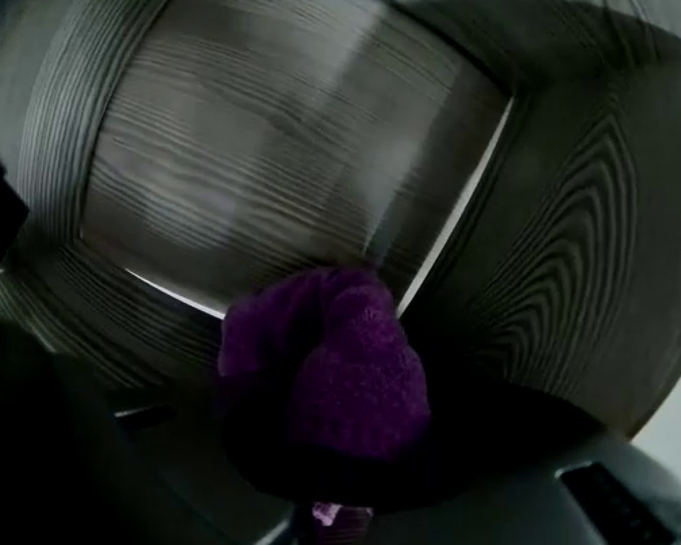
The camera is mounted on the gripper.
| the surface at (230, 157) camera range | 11.7 cm |
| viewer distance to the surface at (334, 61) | 9.1 cm |
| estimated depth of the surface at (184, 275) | 14.9 cm |
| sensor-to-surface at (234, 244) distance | 14.3 cm |
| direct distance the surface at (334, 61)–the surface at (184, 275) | 19.3 cm |
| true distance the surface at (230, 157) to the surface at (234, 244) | 6.1 cm |
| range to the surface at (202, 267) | 14.8 cm |
